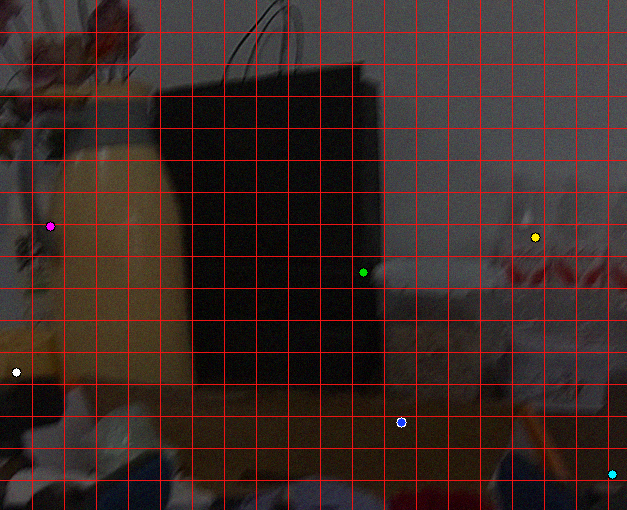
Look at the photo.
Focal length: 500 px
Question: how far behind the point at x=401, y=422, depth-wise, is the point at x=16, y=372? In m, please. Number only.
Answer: 0.094

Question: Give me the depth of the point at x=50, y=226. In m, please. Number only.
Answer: 0.395

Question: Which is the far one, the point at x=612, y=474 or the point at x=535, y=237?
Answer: point at x=535, y=237

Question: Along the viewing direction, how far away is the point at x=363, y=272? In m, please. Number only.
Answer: 0.490

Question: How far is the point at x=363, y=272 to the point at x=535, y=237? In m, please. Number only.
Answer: 0.199

